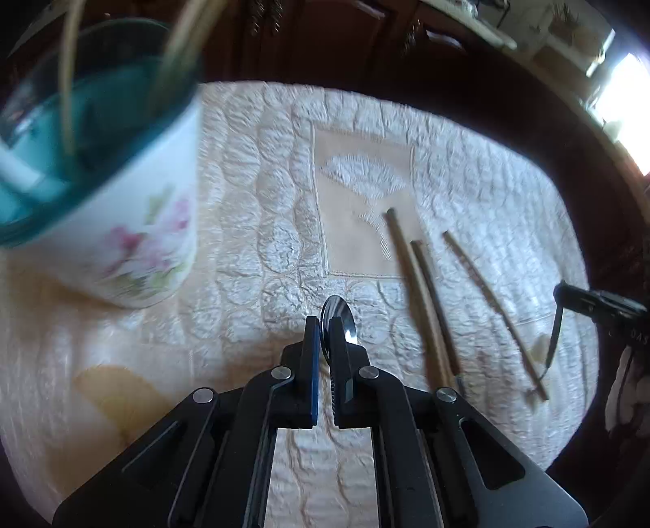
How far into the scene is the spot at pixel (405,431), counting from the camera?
52 millimeters
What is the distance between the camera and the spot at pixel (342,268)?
175 millimeters
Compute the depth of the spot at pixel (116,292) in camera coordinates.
90 millimeters
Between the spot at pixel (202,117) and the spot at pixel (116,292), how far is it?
152 millimeters
